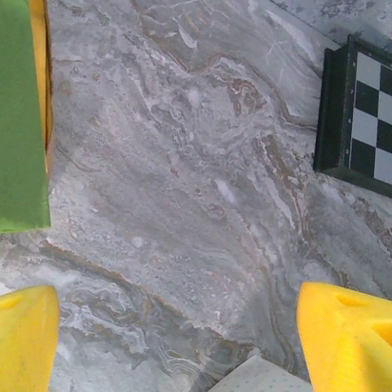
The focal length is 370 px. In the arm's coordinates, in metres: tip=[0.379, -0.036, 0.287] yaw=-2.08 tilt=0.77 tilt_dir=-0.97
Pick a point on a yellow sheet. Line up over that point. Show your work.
Yellow sheet: at (38, 60)
Going straight down, the gripper lands at: (57, 266)
Error right in the image ≈ -0.032 m
Error up in the image ≈ 0.168 m
Image right, in the arm's axes = (cos(yaw), sin(yaw)) = (cos(-2.08), sin(-2.08)) = (-0.487, -0.873)
Image up, in the arm's axes = (-sin(yaw), cos(yaw)) = (0.873, -0.487)
Move = error right × image right + error up × image up = -0.032 × (-0.487, -0.873) + 0.168 × (0.873, -0.487) = (0.162, -0.054) m
Goal = tip + move = (0.379, -0.036) + (0.162, -0.054) = (0.541, -0.090) m
Distance to move = √(0.162² + (-0.054)²) = 0.171 m
Lined up before moving (within 0.02 m)? 0.171 ≥ 0.02, so no
